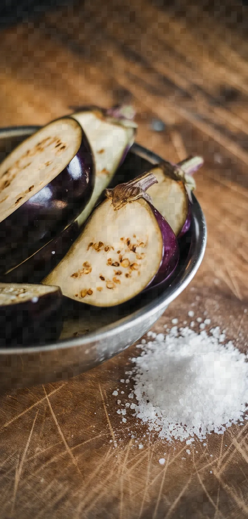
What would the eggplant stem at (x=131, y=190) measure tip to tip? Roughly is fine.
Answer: 4 centimetres
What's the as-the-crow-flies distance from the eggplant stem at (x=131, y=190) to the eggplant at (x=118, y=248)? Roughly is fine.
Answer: 5 centimetres
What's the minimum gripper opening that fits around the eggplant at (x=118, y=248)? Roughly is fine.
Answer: 7 centimetres
